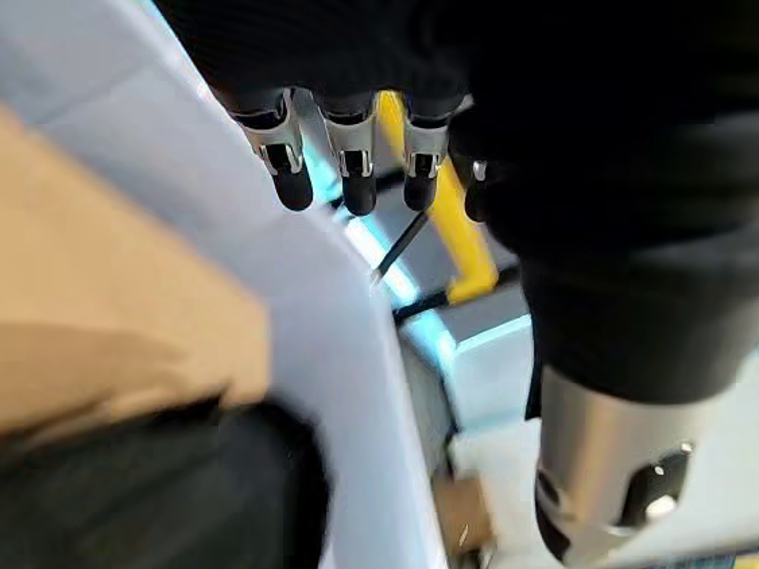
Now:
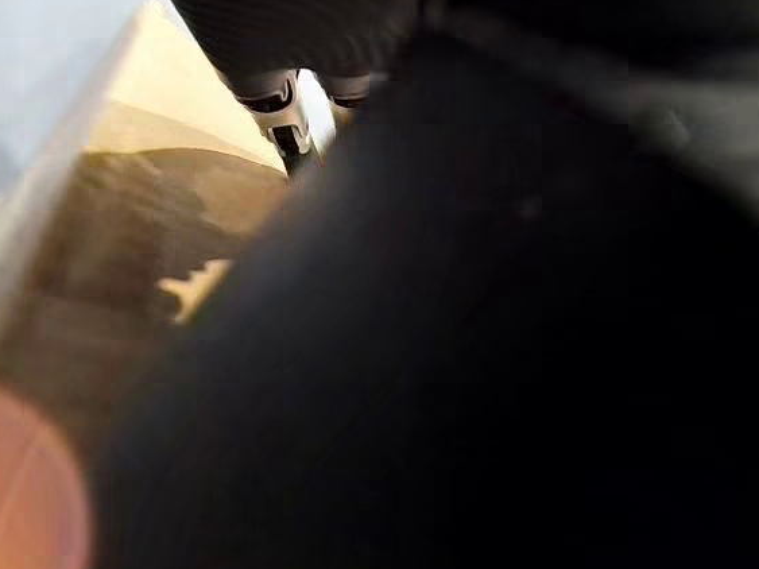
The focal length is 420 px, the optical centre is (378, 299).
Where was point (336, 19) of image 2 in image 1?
on the gripper
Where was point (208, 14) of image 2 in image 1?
on the gripper
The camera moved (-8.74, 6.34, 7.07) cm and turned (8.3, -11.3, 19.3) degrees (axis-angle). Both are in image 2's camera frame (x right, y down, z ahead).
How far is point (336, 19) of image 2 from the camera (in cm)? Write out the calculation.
Match in image 1: it moves with the camera, so can't triangulate
Depth by eye ≈ 6.1 cm
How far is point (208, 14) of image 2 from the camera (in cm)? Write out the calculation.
Match in image 1: it moves with the camera, so can't triangulate
Depth by eye ≈ 6.6 cm
